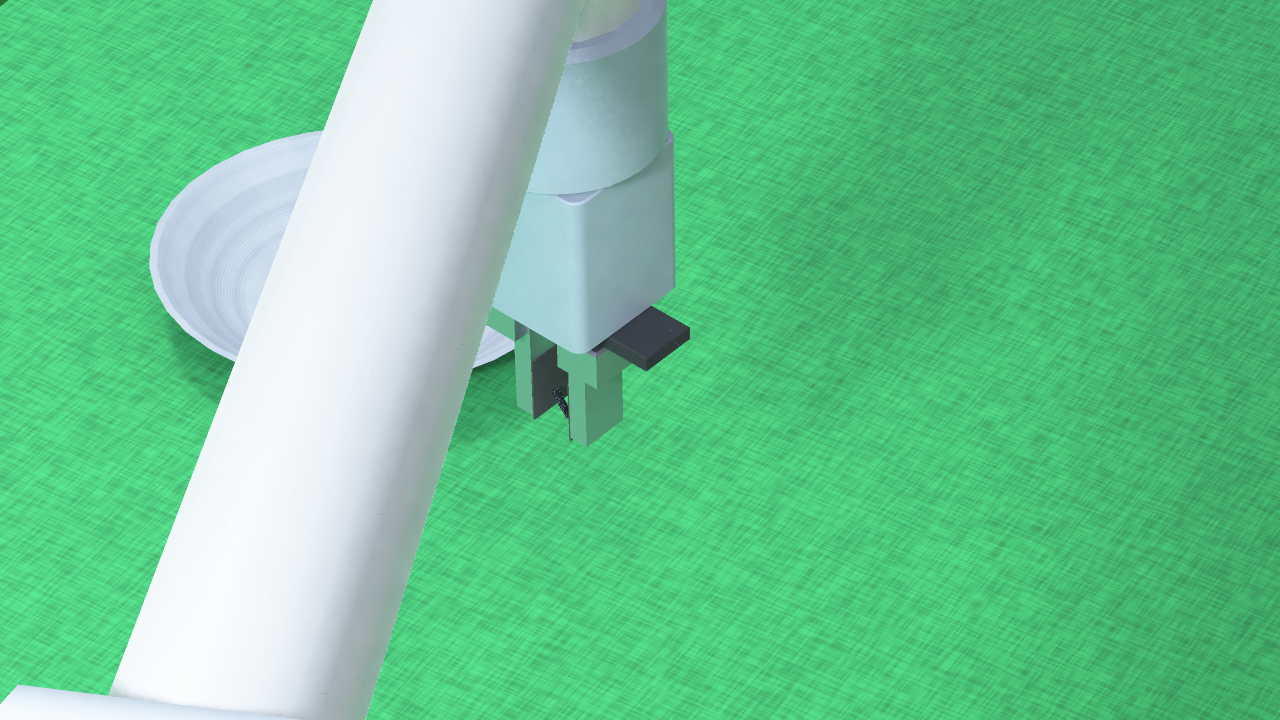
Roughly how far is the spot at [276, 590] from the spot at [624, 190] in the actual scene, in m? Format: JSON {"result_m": 0.47}
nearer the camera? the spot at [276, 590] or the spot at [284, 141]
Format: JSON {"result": "spot at [276, 590]"}
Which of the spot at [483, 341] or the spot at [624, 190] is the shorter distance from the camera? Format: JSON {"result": "spot at [624, 190]"}
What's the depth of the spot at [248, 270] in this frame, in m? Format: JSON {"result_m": 1.87}
